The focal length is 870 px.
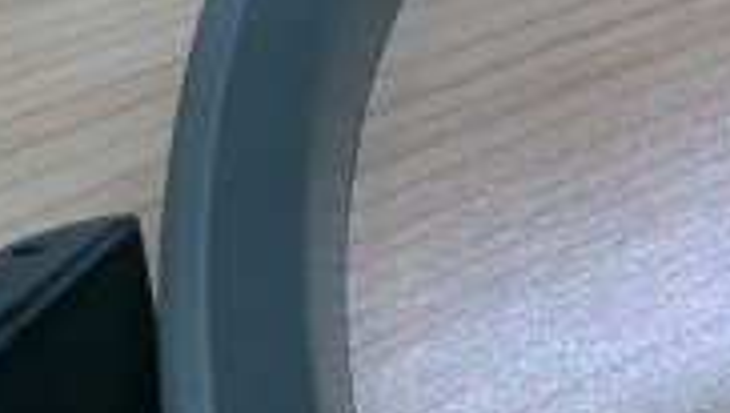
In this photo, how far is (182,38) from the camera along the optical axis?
0.123 metres

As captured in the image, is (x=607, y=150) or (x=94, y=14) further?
(x=94, y=14)

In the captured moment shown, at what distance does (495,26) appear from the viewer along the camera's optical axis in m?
0.116

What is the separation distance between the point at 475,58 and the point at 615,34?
0.019m

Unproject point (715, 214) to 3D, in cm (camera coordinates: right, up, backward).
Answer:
(4.2, -0.1, -9.9)

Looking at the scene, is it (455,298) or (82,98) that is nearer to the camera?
(455,298)

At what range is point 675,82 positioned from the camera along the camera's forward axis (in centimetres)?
10.8

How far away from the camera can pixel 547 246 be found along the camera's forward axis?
101 millimetres

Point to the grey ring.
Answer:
(262, 398)

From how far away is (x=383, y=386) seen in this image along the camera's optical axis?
3.80 inches

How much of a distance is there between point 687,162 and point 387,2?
43 millimetres

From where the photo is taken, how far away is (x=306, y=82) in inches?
3.77

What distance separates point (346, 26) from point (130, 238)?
0.118ft

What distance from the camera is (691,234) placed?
98 millimetres

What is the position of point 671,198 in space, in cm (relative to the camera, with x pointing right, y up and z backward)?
(3.7, 0.1, -10.1)

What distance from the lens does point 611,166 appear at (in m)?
0.104

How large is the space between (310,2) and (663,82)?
0.147ft
